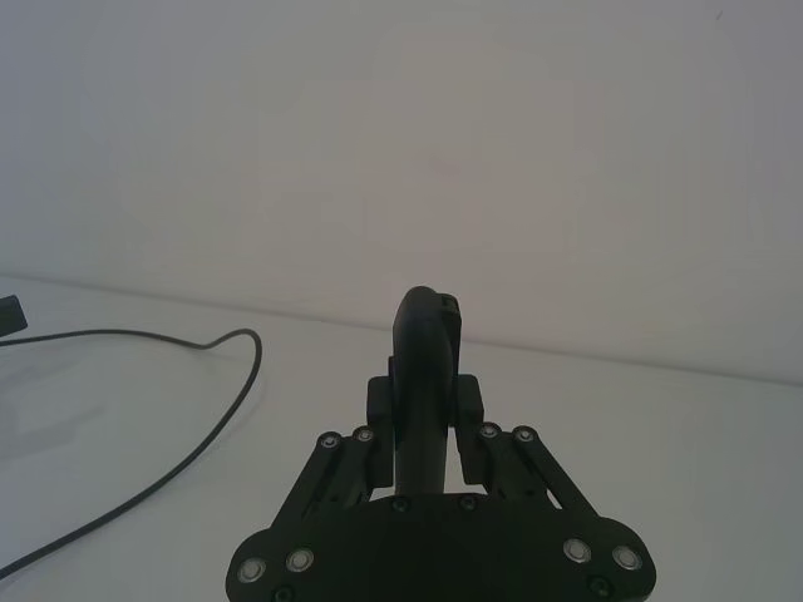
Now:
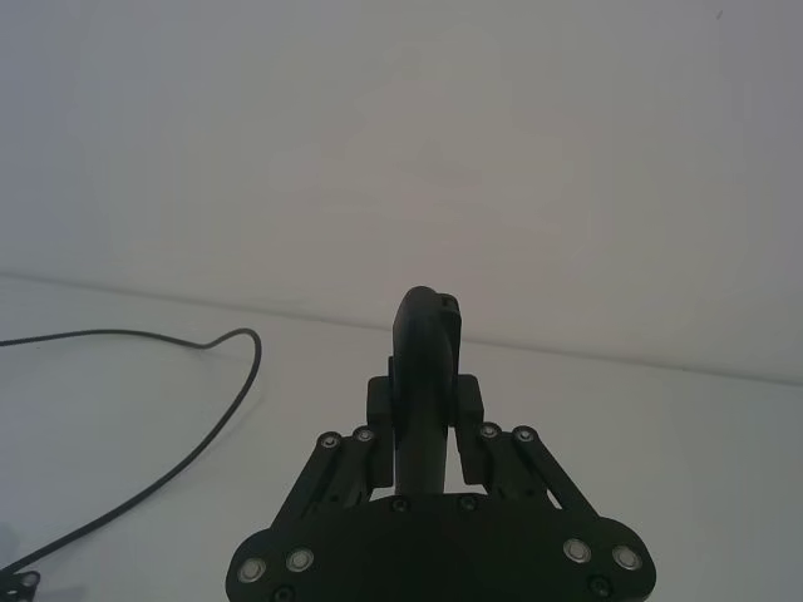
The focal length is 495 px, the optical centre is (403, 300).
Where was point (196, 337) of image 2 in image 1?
[196, 338]
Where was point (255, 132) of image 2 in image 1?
[254, 132]
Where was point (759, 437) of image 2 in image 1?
[759, 436]
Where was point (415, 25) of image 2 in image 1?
[415, 25]
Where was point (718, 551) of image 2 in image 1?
[718, 551]
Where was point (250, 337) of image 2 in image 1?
[250, 338]
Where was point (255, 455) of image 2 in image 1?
[255, 456]
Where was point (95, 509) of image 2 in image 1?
[95, 510]
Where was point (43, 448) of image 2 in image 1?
[43, 449]
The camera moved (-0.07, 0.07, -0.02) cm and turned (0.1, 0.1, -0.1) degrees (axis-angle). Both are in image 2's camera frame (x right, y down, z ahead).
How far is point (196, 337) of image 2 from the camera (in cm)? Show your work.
Match in image 1: (196, 338)
Lens distortion: small
Corrected for the turn = (196, 338) rotated by (-0.1, -0.1, 0.1) degrees = (195, 339)
Shift in y = 339 - 337 = 2 px, too small to triangulate
Estimated depth: about 49.0 cm
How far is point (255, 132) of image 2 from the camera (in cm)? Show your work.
Match in image 1: (254, 132)
Lens distortion: small
Corrected for the turn = (254, 132) rotated by (-0.1, -0.1, 0.1) degrees = (253, 133)
Shift in x = 253 - 255 = -2 px, too small to triangulate
Estimated depth: about 47.0 cm
